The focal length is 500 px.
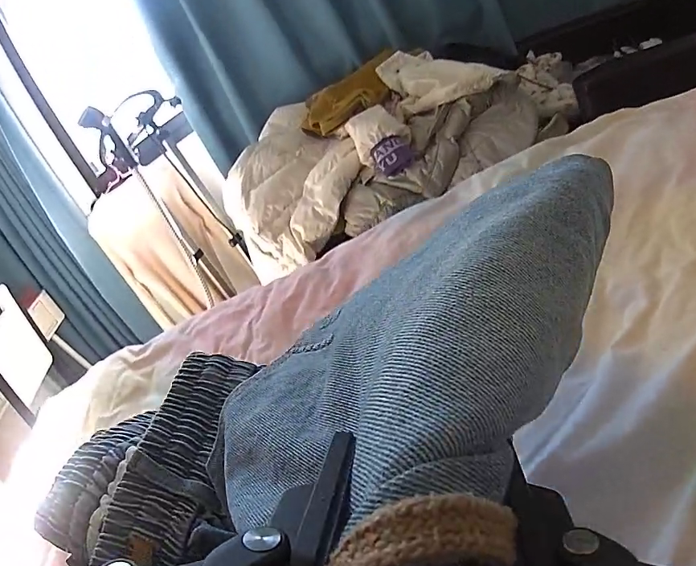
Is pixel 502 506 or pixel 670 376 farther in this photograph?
pixel 670 376

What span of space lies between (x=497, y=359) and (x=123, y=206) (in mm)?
1599

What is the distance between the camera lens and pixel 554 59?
1.336 meters

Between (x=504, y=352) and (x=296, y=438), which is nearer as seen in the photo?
(x=504, y=352)

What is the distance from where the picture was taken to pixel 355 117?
3.818 feet

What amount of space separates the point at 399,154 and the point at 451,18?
0.680 metres

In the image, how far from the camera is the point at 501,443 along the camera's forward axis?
0.096 meters

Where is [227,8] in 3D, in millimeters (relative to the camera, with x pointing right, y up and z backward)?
(-414, 887, -1394)

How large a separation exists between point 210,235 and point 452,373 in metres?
1.617

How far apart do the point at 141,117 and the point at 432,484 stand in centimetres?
144.4

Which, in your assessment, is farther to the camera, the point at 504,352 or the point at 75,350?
the point at 75,350

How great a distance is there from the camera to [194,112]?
154.2cm

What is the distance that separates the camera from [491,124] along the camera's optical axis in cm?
110.0

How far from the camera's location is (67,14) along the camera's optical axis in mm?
1480

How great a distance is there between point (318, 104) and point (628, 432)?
1145 millimetres

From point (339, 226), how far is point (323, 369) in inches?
42.46

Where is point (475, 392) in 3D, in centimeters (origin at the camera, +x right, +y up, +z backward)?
(2.6, -2.2, -9.7)

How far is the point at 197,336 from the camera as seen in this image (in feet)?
2.539

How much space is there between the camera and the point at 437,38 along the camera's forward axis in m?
1.447

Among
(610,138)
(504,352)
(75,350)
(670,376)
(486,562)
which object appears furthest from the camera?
(75,350)

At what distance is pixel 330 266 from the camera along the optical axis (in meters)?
0.736

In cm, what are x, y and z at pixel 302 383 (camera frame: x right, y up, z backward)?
(-1.5, -3.2, -15.7)

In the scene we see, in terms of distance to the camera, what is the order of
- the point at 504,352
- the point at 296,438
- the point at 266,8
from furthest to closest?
1. the point at 266,8
2. the point at 296,438
3. the point at 504,352
